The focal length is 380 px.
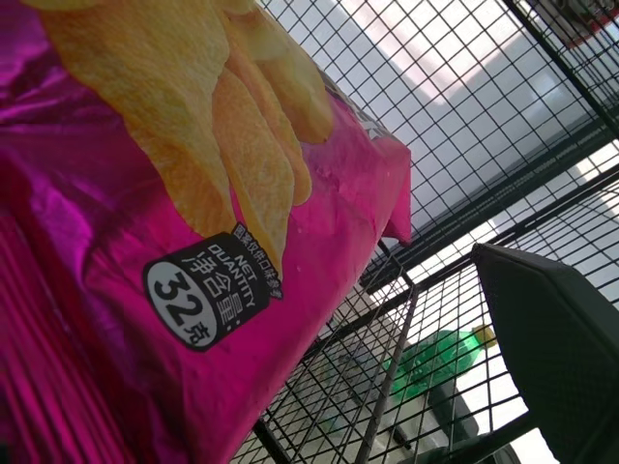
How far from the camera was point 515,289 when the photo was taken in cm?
8.0

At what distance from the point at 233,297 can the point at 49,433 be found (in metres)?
0.036

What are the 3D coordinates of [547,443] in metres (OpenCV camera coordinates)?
(0.046, 0.040, 0.071)

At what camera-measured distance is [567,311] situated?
65 mm

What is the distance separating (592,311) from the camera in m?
0.063

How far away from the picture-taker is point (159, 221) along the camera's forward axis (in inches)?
2.94

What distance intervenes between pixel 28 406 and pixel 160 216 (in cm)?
3.7

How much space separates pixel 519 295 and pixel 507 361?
1.7 centimetres

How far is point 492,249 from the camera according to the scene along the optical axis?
92 mm

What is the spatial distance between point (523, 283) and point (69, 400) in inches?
3.30

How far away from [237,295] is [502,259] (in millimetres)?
60

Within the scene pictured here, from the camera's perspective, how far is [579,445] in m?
0.064

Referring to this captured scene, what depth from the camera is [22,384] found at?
5.4 centimetres

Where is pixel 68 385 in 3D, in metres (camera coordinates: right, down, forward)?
(-0.036, 0.023, 0.057)

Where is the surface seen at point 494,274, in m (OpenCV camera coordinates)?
(0.044, 0.010, 0.089)

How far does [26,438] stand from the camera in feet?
0.173

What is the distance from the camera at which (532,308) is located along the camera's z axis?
7.3 centimetres
